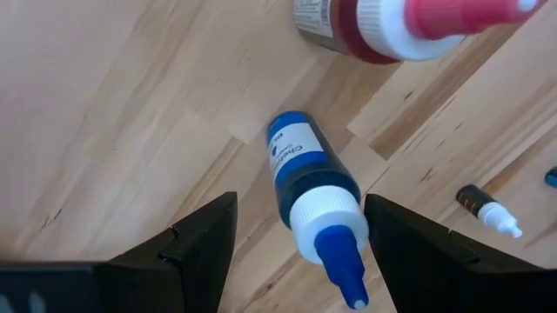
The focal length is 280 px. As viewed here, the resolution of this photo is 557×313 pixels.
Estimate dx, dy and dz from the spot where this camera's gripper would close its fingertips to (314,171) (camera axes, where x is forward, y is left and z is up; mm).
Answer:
(1, -3, 14)

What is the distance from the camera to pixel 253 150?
0.188m

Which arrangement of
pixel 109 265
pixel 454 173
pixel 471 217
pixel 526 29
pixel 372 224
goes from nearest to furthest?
pixel 109 265 → pixel 372 224 → pixel 526 29 → pixel 454 173 → pixel 471 217

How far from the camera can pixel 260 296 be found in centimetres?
25.7

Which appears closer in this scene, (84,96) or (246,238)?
(84,96)

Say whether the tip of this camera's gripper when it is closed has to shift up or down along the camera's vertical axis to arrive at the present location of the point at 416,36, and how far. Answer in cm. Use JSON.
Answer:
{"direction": "up", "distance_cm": 4.9}

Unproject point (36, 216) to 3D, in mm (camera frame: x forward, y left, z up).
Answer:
(188, 165, -39)

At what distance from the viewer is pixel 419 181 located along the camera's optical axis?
221mm

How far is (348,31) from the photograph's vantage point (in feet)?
0.277

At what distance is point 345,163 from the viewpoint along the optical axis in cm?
20.4

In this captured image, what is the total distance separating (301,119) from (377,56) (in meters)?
0.079

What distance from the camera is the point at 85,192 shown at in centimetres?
18.5

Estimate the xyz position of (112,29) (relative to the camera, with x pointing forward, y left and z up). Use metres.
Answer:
(0.144, 0.087, 0.067)

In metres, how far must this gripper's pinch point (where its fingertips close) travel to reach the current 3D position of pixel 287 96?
0.086

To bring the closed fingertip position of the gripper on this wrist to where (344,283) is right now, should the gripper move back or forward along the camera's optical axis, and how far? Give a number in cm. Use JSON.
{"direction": "back", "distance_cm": 3.0}

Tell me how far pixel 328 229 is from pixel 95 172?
161 millimetres

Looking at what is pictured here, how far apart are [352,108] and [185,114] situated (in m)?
0.105

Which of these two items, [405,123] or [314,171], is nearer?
[314,171]

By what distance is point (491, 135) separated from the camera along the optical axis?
0.210m

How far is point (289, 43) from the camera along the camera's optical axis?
0.523 feet

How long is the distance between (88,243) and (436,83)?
268mm

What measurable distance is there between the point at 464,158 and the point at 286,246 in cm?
15.6

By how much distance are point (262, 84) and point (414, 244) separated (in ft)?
0.407

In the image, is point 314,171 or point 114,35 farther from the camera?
point 114,35

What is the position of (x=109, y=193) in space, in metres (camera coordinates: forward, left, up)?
(0.188, 0.115, -0.023)

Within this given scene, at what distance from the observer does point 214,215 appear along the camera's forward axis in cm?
8.3

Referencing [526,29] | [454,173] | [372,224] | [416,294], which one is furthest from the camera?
[454,173]
